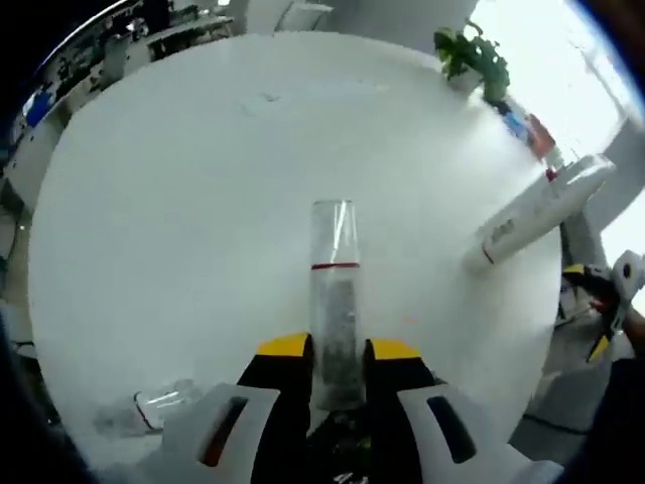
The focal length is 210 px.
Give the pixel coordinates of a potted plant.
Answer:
(474, 55)

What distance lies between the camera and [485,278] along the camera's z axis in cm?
19.8

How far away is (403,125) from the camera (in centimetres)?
28.8

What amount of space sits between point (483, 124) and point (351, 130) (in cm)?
56.3

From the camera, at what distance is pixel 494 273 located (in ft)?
0.676

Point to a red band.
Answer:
[336, 265]

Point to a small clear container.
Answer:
(161, 405)

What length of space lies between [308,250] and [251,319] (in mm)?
68

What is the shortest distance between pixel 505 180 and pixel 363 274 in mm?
420

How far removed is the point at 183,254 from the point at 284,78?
33.2cm

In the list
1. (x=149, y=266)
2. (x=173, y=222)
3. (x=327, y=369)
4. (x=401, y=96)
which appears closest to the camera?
(x=327, y=369)

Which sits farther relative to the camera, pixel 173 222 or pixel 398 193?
pixel 398 193

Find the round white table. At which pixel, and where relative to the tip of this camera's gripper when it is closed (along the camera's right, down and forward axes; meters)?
[202,182], offset (-0.115, -0.105, 0.046)

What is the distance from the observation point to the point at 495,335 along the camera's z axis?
0.171 m

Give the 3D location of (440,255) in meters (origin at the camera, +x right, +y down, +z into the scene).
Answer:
(0.115, 0.015, 0.195)

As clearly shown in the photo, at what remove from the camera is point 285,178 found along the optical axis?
19.1cm

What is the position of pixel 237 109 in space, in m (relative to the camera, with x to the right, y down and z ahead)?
(-0.119, -0.174, 0.227)

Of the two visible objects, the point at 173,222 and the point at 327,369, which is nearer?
the point at 327,369

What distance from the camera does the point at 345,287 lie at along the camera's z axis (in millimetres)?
108

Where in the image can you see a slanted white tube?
(534, 212)

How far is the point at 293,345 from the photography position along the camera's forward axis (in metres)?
0.095

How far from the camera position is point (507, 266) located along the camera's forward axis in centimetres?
21.9
